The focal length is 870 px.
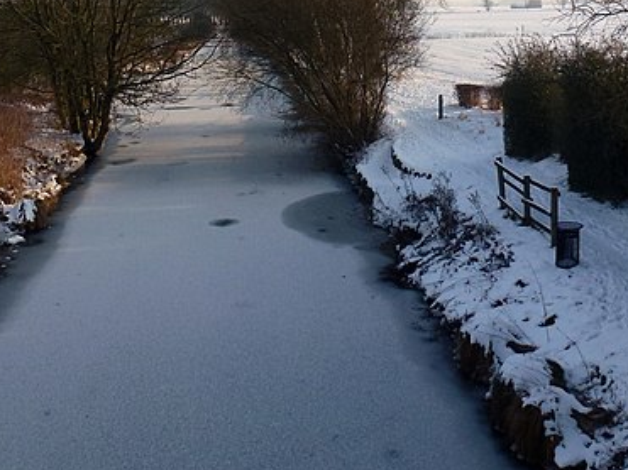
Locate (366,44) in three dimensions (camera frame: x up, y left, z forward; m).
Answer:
(3.88, -1.06, 17.53)

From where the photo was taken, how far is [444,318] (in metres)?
8.61

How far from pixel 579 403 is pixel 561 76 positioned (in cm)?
758

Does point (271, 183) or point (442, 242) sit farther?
point (271, 183)

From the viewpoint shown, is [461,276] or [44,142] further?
[44,142]

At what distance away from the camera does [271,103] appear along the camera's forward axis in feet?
82.7

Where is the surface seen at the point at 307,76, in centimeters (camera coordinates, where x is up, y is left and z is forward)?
(327, 14, 1776)

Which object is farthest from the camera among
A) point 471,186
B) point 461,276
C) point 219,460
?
point 471,186

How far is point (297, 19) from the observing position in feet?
56.6

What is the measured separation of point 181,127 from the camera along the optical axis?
24864 millimetres

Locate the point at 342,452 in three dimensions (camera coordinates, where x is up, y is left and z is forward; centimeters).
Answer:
(-143, -18, 602)

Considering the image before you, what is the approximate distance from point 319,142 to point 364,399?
40.7ft

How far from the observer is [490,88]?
22356mm

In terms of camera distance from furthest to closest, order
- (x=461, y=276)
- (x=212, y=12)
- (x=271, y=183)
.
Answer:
(x=212, y=12), (x=271, y=183), (x=461, y=276)

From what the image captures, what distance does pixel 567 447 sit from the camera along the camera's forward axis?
591 centimetres

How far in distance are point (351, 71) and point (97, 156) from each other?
6.57m

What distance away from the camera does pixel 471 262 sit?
381 inches

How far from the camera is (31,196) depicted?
13.7 metres

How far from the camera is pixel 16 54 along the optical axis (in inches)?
734

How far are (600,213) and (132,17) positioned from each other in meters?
12.4

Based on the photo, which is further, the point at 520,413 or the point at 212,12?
the point at 212,12

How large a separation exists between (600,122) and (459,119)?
909 centimetres

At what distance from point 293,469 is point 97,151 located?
51.8 feet
